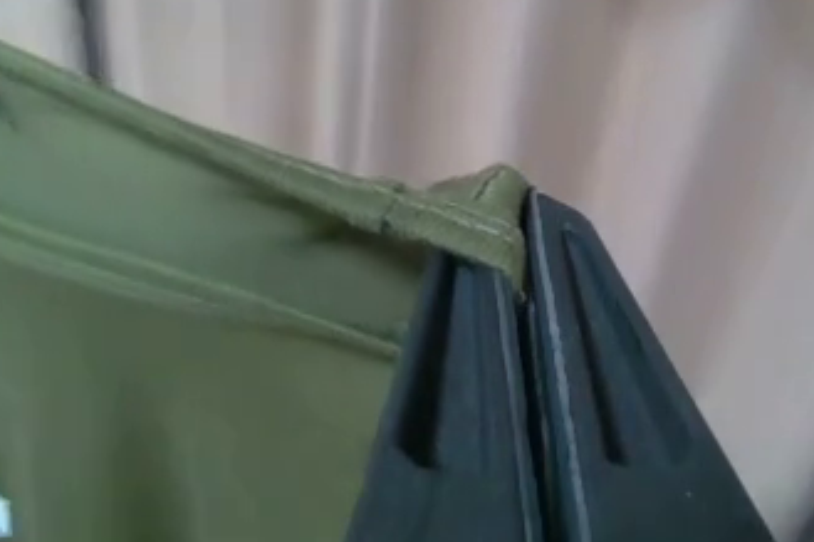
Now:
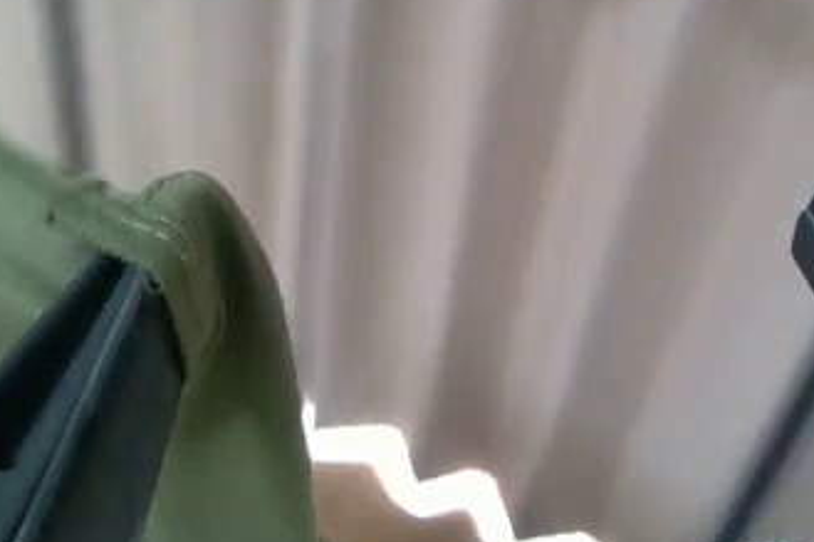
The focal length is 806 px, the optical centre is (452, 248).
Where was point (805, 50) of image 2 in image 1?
out of view
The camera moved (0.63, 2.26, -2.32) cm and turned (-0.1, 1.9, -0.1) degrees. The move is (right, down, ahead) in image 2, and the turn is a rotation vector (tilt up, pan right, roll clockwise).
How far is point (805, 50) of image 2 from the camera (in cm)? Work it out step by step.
In image 1: out of view, so can't triangulate
Estimated depth ≈ 68.4 cm
